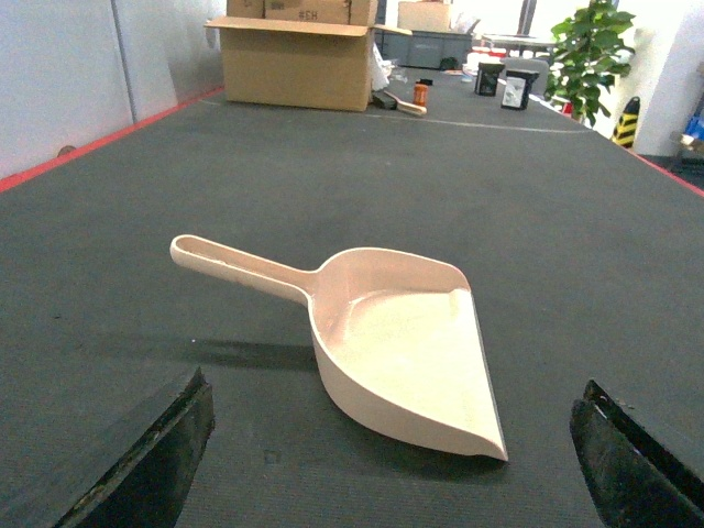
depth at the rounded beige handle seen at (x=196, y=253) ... 38 centimeters
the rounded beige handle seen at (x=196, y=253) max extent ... 13 centimeters
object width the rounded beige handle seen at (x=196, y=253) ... 3 centimeters
